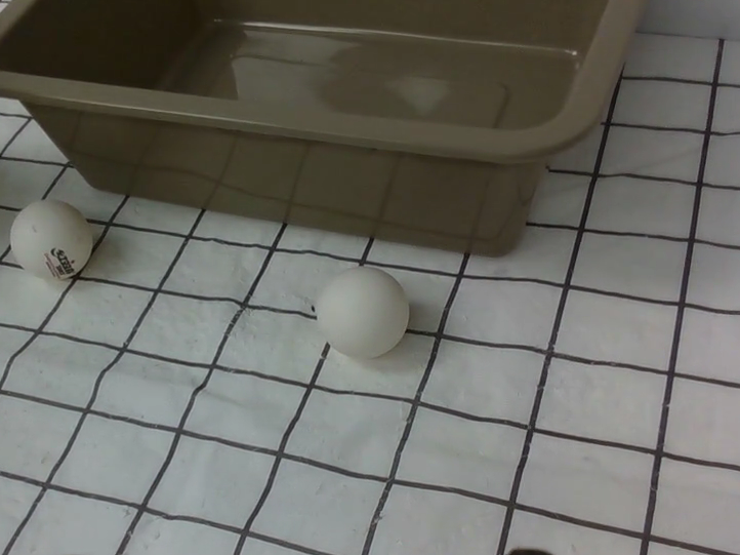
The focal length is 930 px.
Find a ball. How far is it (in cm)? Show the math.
Position in the image: (362, 307)
Opposite edges: (325, 338), (402, 287)
Apparent size = √((402 - 325)² + (338 - 287)²) = 92 px
Physical size ≈ 3.9 cm
Distance from the camera = focal length × physical size / apparent size = 930 × 3.9 / 92 = 39.4 cm
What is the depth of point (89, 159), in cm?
49.0
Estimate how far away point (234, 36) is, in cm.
59.7
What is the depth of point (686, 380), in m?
0.378
